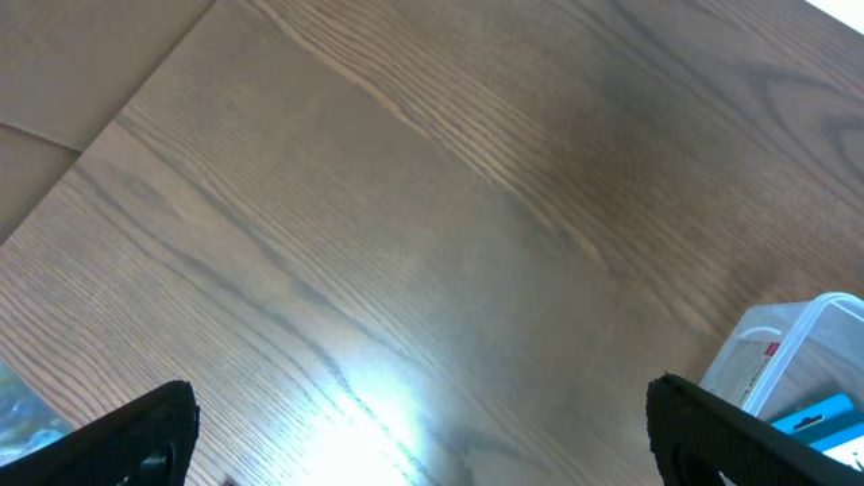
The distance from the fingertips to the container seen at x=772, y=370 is 33 cm.
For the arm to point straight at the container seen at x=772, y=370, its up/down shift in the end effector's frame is 15 cm down.
